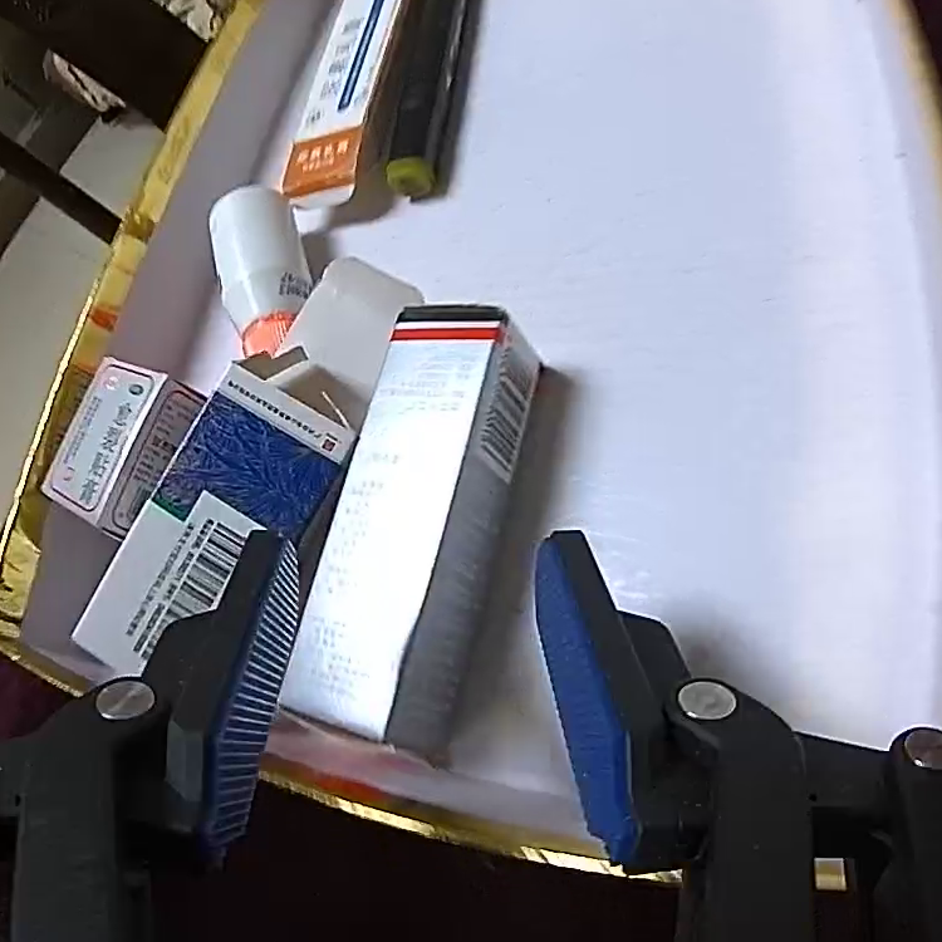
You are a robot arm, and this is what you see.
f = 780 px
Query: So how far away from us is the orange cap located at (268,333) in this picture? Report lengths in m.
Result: 0.203
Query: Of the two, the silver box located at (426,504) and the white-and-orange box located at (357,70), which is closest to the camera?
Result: silver box
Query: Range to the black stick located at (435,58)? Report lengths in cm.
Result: 23.9
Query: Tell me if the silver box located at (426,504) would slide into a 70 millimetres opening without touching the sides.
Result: Yes.
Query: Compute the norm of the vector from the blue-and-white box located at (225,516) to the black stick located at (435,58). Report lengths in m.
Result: 0.161
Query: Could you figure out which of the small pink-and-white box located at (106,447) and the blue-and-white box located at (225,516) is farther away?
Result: small pink-and-white box
